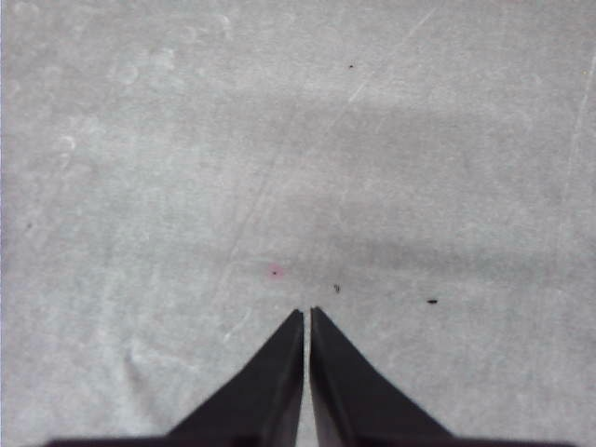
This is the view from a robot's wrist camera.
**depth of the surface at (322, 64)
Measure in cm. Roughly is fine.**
28

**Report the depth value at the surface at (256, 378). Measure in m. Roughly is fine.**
0.08

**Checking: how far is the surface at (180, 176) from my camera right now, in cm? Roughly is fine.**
26

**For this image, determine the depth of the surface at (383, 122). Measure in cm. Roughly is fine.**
26

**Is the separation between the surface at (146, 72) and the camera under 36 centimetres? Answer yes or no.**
Yes

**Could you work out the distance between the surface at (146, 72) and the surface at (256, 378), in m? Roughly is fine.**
0.26

